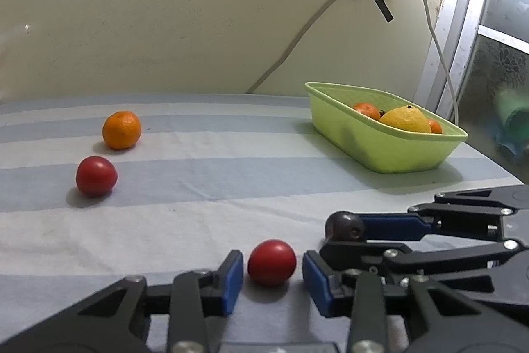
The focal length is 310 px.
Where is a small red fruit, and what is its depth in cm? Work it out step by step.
Location: (272, 262)
Opposite edges: (272, 239), (272, 286)
Apparent size = 286 - 239 = 47 px
Actual size ≈ 2.4 cm
Distance from the camera = focal length * actual size / apparent size = 310 * 2.4 / 47 = 15.8 cm
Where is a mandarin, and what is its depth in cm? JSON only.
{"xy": [121, 129], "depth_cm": 23.7}
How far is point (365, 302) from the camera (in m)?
0.08
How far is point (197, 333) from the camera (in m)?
0.07
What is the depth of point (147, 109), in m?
0.35
